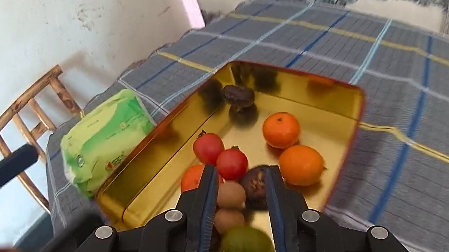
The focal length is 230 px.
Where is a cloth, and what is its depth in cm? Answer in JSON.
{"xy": [407, 179], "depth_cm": 17.6}
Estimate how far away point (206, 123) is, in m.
0.292
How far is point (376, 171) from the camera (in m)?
0.193
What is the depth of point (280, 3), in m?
0.581
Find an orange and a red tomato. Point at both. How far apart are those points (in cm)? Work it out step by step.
Orange: at (281, 130), depth ≈ 22.5 cm
Red tomato: at (231, 164), depth ≈ 20.9 cm
Gap in the image plane ≈ 5.7 cm
Depth gap = 22.5 - 20.9 = 1.6 cm
Distance = sqrt(gap in the image plane^2 + depth gap^2) = sqrt(5.7^2 + 1.6^2) = 5.9 cm
